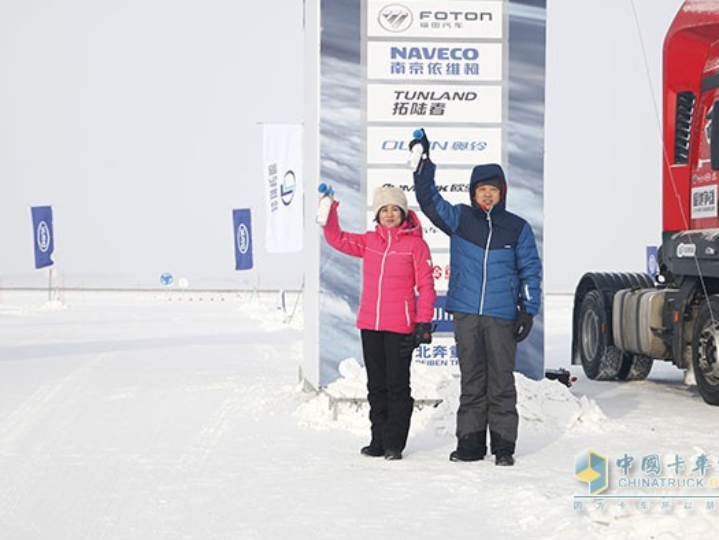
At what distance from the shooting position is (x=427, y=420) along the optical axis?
9548 mm

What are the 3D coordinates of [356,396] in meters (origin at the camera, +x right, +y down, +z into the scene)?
(-0.02, 1.01, 9.89)

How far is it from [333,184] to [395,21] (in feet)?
4.92

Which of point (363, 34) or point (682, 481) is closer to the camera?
point (682, 481)

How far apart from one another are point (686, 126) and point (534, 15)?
2.44 m

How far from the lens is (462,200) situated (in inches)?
418

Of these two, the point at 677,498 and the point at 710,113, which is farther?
the point at 710,113

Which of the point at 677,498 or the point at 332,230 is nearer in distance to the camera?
the point at 677,498

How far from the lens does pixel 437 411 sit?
376 inches

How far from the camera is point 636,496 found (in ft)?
19.3

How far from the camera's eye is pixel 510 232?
780 cm

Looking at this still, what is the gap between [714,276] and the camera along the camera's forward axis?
11.3 meters

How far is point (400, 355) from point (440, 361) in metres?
2.73

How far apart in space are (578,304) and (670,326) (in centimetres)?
282

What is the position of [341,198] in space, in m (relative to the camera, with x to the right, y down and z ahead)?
(-0.15, -0.62, 10.57)

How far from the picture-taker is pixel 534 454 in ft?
27.1

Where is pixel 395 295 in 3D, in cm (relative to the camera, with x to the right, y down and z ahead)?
(23, 16, 789)

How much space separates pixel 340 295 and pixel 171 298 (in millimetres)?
41119

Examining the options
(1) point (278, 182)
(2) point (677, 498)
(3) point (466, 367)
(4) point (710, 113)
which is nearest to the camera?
(2) point (677, 498)

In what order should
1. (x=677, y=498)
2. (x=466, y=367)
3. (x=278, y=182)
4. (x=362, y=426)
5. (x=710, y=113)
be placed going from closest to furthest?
1. (x=677, y=498)
2. (x=466, y=367)
3. (x=362, y=426)
4. (x=710, y=113)
5. (x=278, y=182)

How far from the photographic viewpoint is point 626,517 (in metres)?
5.73

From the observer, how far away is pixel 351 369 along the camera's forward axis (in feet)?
34.0

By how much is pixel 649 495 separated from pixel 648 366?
29.2 feet
